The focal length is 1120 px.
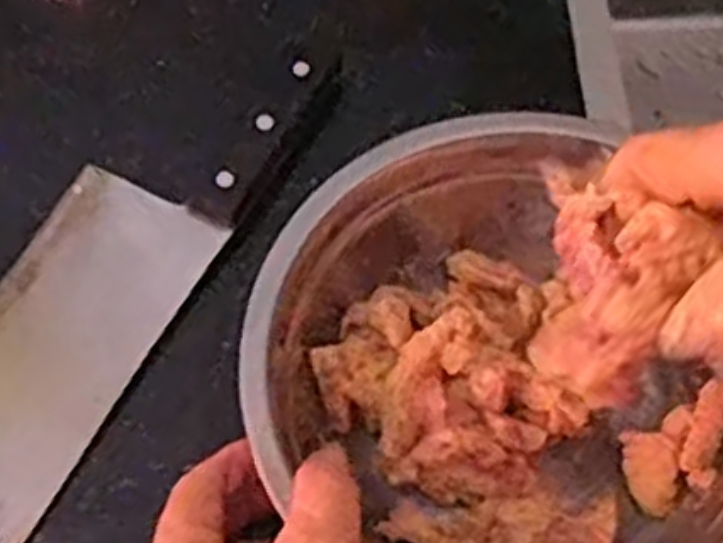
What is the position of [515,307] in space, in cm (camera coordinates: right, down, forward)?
(6.1, 1.5, 44.5)

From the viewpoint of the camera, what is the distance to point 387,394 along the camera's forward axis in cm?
41.5

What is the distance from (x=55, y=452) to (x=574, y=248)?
214 mm

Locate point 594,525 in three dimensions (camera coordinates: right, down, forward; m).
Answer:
(0.086, 0.093, 0.399)

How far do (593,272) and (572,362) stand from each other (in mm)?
40

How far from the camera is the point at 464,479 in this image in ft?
1.350

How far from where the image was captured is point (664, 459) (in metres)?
0.420

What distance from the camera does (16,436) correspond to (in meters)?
0.431

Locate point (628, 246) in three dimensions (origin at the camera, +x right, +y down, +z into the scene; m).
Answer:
(0.080, -0.007, 0.334)

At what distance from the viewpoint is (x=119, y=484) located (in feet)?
1.409

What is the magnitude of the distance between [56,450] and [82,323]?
0.055 m

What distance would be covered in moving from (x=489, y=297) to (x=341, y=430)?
8.0 cm

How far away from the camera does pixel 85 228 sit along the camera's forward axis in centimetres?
47.5

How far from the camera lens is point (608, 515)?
0.402 metres

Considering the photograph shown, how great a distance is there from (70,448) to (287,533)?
12.3 cm

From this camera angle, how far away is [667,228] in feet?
1.045

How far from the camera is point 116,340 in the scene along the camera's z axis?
1.483 ft
